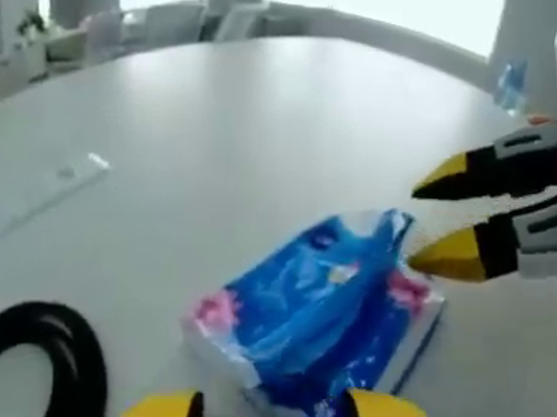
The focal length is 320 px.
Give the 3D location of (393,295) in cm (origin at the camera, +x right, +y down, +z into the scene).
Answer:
(6.9, 5.0, 17.7)

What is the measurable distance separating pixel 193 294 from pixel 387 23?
2.200m

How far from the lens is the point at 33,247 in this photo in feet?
0.613

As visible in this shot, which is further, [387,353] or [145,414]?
[387,353]

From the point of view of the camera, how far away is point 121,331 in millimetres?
148

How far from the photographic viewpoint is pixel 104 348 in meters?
0.138

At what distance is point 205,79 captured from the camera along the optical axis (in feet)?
1.821

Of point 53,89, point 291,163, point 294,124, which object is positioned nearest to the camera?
point 291,163

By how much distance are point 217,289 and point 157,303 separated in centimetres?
3.7

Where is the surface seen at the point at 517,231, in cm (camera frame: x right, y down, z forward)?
(11.8, 0.6, 12.6)

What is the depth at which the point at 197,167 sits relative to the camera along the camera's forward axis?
289mm

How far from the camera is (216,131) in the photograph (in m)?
0.356

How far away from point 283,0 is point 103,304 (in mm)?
2664

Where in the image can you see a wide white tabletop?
(229, 145)

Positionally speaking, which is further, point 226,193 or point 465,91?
point 465,91

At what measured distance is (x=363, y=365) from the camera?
0.449ft

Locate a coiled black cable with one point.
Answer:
(23, 387)

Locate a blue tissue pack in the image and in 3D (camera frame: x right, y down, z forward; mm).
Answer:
(316, 319), at (17, 47, 129)

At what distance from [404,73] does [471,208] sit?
0.843 meters

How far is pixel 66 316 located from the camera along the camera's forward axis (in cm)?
14.3
